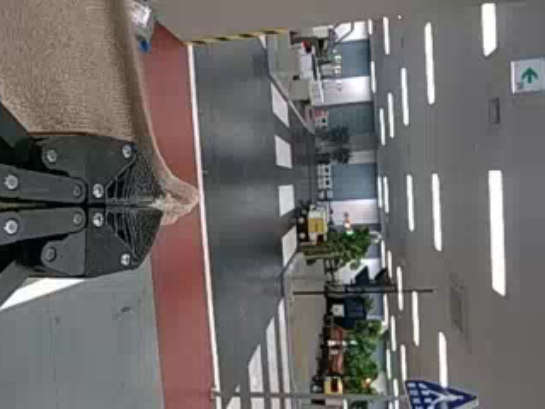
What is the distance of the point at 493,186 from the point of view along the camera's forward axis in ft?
11.983

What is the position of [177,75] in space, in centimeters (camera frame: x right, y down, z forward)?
(-71.4, -97.6, 282.1)

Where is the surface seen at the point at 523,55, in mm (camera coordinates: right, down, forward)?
(2063, -1225, 2924)

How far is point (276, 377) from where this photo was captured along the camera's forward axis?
212.89 inches

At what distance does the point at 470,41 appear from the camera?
4.093 metres

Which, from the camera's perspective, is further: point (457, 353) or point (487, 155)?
point (457, 353)

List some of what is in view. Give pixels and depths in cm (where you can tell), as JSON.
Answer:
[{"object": "white sign", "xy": [528, 75], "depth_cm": 254.7}, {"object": "blue sign", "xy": [441, 394]}]

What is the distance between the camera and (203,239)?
3.093m

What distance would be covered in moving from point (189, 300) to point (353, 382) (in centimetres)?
804.1

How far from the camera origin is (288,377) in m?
6.266

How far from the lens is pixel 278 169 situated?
6736 mm

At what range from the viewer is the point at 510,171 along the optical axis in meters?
3.303

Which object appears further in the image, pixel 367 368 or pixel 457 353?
pixel 367 368

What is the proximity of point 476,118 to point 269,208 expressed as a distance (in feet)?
10.217

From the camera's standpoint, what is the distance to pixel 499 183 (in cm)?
352.0

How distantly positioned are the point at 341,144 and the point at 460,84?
25.755 ft

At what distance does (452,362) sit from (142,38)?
5.977 meters

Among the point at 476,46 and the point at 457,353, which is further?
the point at 457,353
